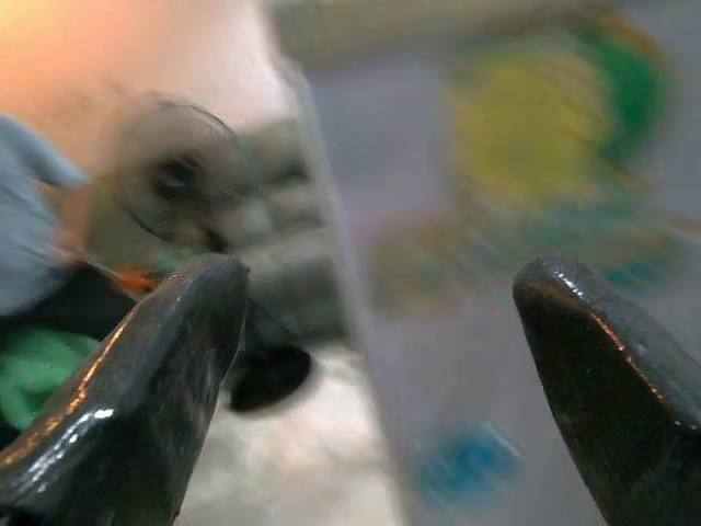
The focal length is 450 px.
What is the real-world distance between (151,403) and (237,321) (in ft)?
0.10

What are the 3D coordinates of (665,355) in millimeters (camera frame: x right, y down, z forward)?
(47, 15, 65)

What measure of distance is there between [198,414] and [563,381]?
0.07 meters

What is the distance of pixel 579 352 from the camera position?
7.3 centimetres

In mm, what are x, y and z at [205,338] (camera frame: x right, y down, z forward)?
(-25, 14, 76)

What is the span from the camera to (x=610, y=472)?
70mm

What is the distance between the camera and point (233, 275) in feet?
0.30

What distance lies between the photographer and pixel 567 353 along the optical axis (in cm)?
7.7

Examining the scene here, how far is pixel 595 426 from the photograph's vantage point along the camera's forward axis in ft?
0.23

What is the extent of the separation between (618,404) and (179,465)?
0.07 metres

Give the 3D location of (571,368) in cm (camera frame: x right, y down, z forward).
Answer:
(3.8, 1.9, 7.6)

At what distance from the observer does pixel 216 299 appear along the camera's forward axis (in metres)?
0.08

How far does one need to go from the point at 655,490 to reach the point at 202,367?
0.233 feet

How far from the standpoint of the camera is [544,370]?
8.6cm

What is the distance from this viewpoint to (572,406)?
0.253ft

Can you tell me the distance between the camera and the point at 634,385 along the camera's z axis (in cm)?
6.2

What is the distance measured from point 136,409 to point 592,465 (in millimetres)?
72
